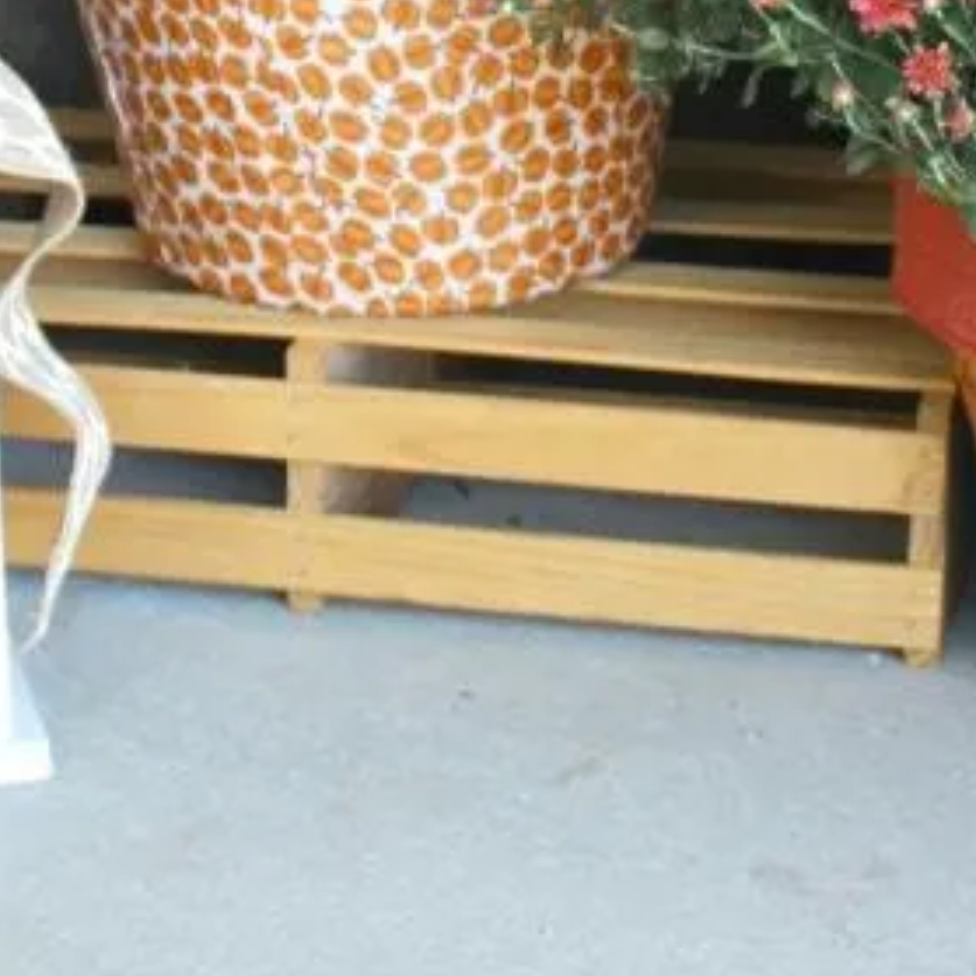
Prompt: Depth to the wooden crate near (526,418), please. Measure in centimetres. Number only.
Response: 201.9

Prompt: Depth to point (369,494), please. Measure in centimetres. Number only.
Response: 207.8

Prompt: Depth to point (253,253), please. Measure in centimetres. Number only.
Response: 207.1

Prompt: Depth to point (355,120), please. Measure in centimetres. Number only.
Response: 203.6

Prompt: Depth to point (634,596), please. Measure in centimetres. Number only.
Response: 202.2

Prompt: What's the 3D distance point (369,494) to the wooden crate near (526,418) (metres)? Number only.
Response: 0.096

